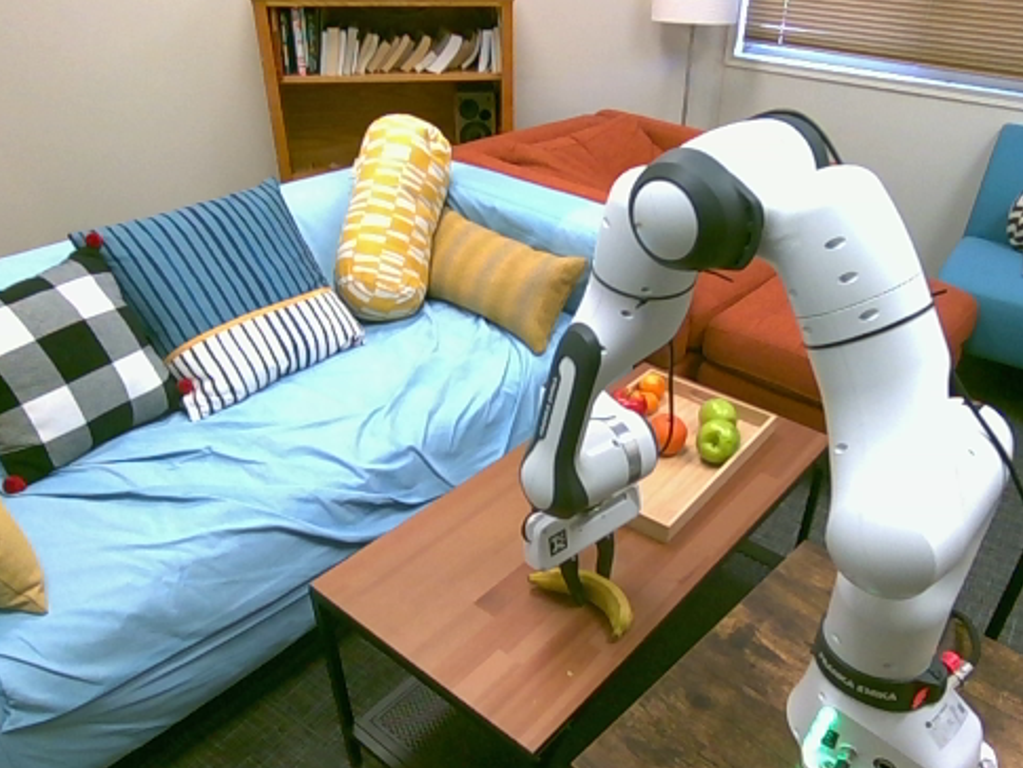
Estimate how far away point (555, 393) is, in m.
0.928
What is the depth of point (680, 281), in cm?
84.0
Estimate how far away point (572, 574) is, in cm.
117.8
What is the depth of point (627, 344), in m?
0.874
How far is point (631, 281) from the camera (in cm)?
84.2
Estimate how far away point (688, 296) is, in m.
0.870
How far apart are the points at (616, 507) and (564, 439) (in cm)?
28.3
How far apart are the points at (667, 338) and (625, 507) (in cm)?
37.0
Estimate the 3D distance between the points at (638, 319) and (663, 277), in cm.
5.3
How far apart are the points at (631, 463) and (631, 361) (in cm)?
16.3
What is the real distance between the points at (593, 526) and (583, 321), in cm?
37.4
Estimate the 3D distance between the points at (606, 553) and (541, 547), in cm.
14.0
